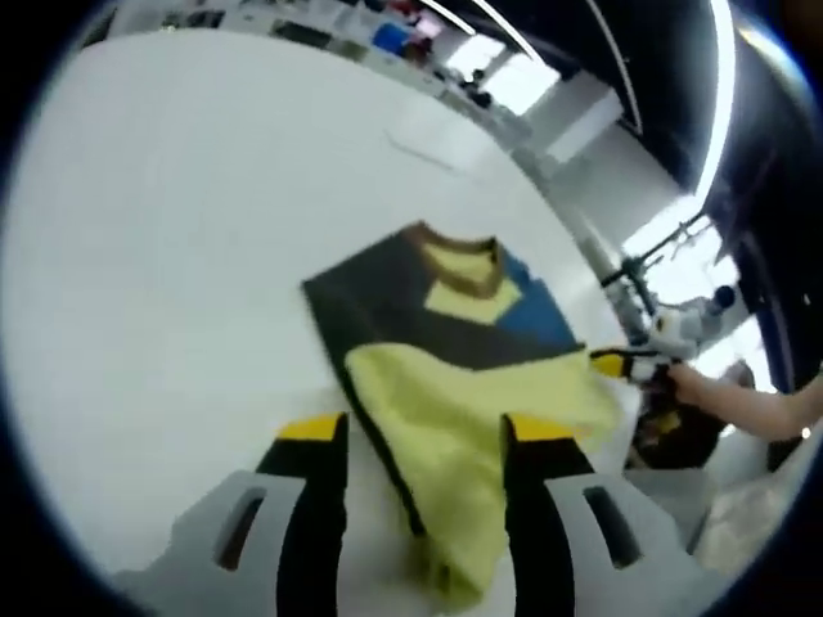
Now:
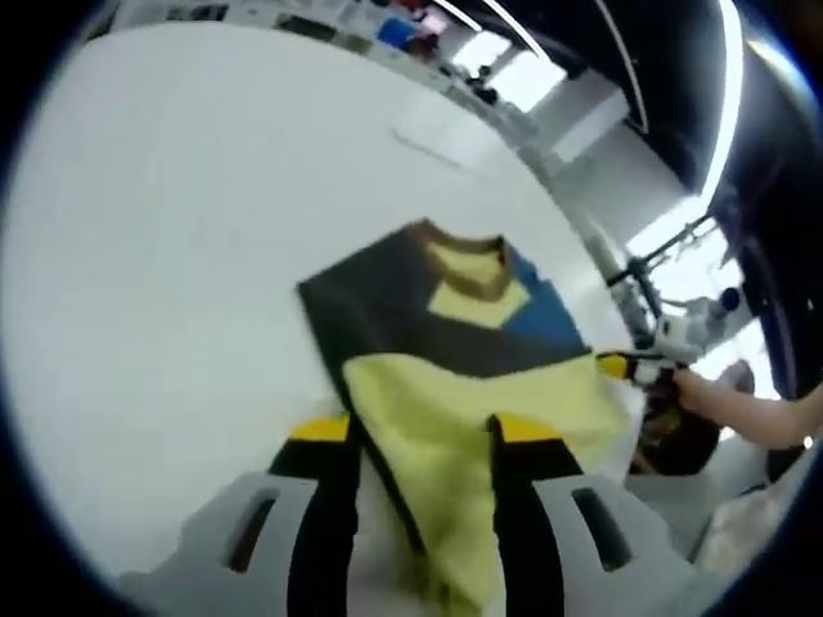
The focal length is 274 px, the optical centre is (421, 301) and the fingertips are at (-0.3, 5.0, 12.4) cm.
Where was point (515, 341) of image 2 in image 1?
[508, 336]
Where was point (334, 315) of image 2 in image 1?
[337, 311]
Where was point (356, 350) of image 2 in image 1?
[359, 341]
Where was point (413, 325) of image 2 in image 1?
[410, 321]
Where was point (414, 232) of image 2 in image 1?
[411, 234]
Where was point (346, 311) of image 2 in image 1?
[347, 307]
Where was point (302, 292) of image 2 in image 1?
[307, 290]
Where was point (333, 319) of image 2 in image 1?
[336, 315]
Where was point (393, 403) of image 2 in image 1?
[394, 388]
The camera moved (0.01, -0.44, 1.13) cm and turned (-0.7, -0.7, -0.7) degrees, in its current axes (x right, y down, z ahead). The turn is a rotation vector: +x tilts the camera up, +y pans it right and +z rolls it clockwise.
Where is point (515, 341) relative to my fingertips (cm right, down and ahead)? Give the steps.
Match in image 1: (508, 336)
Lens distortion: small
With the camera's turn undone = (508, 336) rotated by (0.7, 0.7, 0.7) degrees = (511, 334)
Parallax in y = 334 − 341 = -7 px, too small to triangulate
Depth ≈ 23.0 cm
Right of the camera ≈ 8.2 cm
Down from the camera ≈ 3.5 cm
Offset = (right, down, depth) − fingertips = (8.2, 3.5, 23.0) − (-0.3, 5.0, 12.4) = (8.5, -1.5, 10.6) cm
Between the fingers? no
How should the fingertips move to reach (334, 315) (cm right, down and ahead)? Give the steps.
Match in image 1: (337, 311)
Lens distortion: small
With the camera's turn undone = (337, 311) rotated by (0.7, 0.7, 0.7) degrees = (341, 307)
Parallax in y = 307 − 315 = -8 px, too small to triangulate
Depth ≈ 13.8 cm
Right of the camera = (x − centre x) × depth / focal length = (334 − 421) × 13.8 / 274 = -4.4 cm
Down from the camera = (y − centre y) × depth / focal length = (315 − 301) × 13.8 / 274 = 0.7 cm
Offset = (right, down, depth) − fingertips = (-4.4, 0.7, 13.8) − (-0.3, 5.0, 12.4) = (-4.1, -4.3, 1.4) cm
Between the fingers? no
